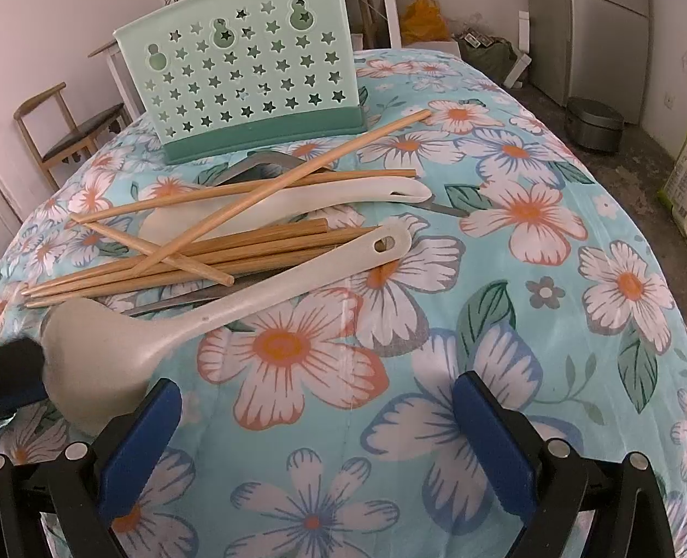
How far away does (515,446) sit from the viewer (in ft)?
0.222

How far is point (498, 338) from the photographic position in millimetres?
115

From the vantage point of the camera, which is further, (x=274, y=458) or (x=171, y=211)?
(x=171, y=211)

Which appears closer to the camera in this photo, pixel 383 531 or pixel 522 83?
pixel 383 531

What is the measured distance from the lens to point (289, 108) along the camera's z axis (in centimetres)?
24.0

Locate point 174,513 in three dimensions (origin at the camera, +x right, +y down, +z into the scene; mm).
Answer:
(-53, 76, 79)

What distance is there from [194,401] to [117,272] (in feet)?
0.322

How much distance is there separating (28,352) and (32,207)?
5.938ft

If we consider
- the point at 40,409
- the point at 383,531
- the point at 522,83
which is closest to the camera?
the point at 383,531

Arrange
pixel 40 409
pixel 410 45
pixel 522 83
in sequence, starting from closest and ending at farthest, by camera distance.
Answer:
pixel 40 409
pixel 410 45
pixel 522 83

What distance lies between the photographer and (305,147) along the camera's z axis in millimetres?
229

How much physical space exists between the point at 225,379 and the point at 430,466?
79mm

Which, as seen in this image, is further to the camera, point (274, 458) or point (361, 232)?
point (361, 232)

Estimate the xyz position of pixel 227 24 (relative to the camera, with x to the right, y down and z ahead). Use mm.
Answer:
(-78, -186, 182)

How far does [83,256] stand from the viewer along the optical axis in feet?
0.582

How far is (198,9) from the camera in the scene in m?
0.167

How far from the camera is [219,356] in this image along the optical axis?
0.408 feet

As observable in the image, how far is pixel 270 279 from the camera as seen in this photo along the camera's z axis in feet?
0.459

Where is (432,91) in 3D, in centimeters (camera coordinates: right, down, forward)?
(8.7, -17.7, 27.7)

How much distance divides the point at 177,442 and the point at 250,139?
0.235m

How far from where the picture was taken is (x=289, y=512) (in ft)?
0.262

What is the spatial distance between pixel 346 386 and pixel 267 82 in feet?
0.741
